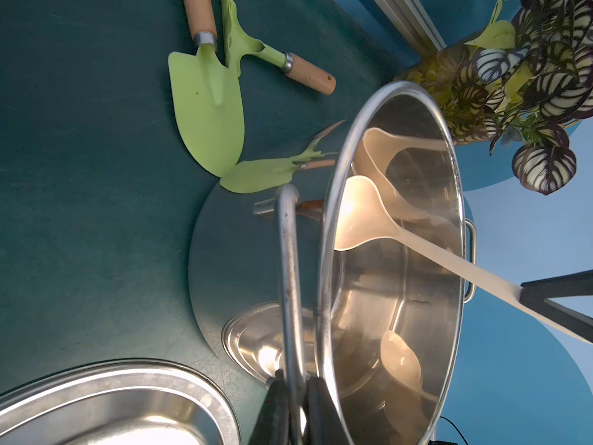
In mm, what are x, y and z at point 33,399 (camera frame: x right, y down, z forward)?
(-169, 107, 159)

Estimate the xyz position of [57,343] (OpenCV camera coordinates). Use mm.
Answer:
(-164, 78, 171)

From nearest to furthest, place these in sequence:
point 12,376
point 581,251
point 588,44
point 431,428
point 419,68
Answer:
point 12,376 → point 431,428 → point 588,44 → point 419,68 → point 581,251

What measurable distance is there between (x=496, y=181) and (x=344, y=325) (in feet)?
1.754

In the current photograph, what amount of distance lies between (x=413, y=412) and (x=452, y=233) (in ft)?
0.577

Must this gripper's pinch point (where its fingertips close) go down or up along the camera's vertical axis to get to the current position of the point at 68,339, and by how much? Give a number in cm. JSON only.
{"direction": "down", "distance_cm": 2.4}

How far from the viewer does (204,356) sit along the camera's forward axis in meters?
0.240

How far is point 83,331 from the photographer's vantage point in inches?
7.10

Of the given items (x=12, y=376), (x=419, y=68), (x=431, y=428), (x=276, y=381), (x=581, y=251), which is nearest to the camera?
(x=276, y=381)

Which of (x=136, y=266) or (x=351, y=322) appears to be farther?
(x=351, y=322)

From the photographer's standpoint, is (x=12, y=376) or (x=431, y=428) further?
(x=431, y=428)

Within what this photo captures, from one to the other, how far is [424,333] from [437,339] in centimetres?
1.4

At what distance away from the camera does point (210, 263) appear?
0.199 meters

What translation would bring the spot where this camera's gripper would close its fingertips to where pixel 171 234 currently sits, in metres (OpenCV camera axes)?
(-0.113, -0.043, 0.129)

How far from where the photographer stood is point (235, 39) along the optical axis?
25.6 centimetres

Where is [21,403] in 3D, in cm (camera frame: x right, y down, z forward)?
(-17.3, 10.6, 15.5)

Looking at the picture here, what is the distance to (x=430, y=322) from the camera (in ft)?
0.915

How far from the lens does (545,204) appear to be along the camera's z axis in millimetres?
522

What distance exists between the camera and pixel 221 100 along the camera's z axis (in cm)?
24.6

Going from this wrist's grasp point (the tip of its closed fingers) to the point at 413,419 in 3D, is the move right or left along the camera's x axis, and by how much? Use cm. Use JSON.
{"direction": "right", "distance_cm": 10.7}

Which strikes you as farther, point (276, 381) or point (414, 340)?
point (414, 340)

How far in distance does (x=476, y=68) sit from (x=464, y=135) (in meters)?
0.095

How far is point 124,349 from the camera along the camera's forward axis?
0.197 meters

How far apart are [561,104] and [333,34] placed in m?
0.302

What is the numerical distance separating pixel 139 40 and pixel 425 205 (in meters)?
0.308

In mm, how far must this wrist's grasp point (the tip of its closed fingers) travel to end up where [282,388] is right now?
14

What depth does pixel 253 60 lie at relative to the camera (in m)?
0.286
